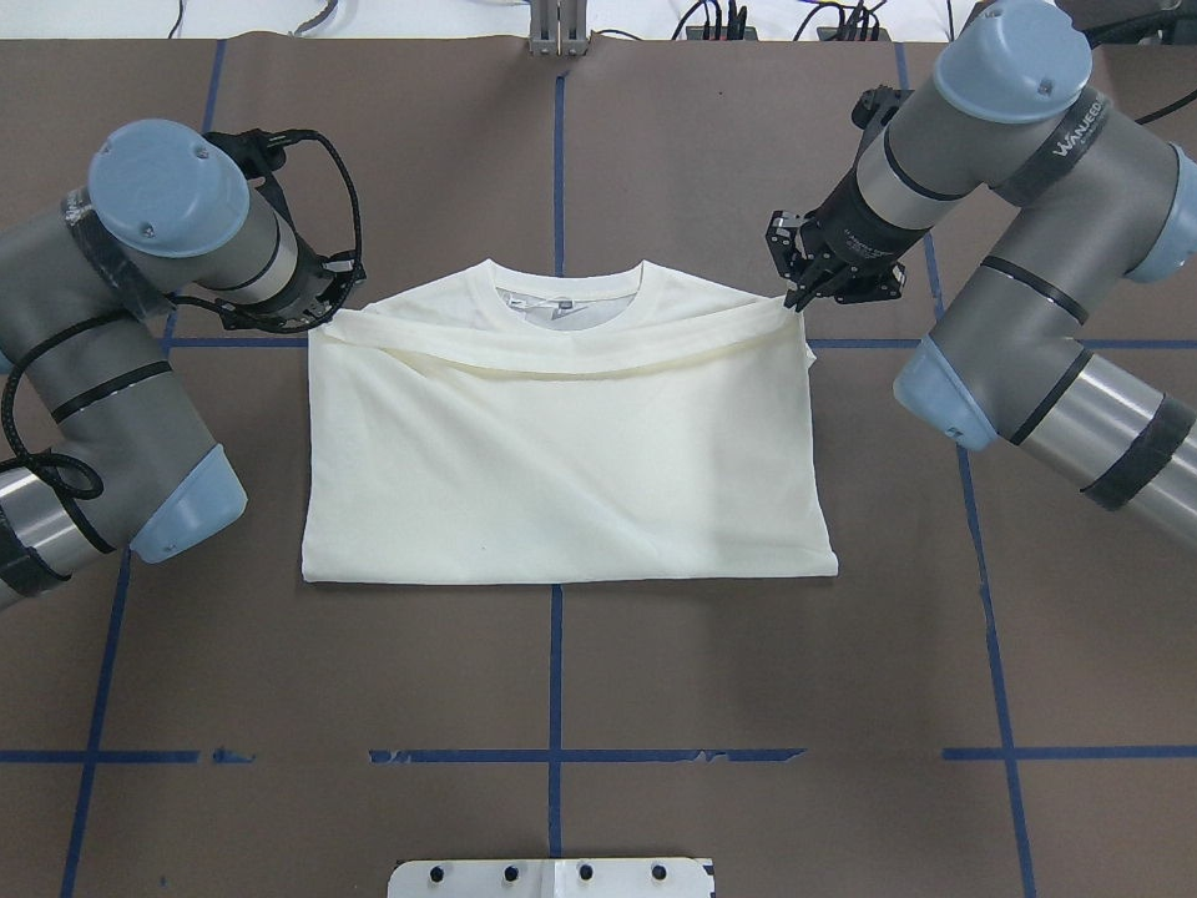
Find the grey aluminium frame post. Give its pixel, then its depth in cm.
(557, 26), 98.9 cm
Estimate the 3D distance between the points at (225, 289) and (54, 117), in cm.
59.2
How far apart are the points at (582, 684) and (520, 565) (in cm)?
11.9
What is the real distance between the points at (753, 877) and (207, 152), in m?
0.673
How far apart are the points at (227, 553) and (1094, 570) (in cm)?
81.5
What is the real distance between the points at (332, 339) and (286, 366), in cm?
9.0
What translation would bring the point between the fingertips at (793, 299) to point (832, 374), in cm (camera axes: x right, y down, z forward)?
5.7, 6.4, 7.1
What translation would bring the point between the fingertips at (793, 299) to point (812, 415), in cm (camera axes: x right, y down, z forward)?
2.3, 10.8, 2.0
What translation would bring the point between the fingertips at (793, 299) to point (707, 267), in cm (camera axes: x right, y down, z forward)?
-6.4, -5.4, 11.4
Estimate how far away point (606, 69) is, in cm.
102.6
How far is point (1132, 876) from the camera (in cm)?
73.2
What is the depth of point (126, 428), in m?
0.523
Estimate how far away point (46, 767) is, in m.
0.749
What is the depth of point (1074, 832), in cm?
73.9
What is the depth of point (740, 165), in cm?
97.9
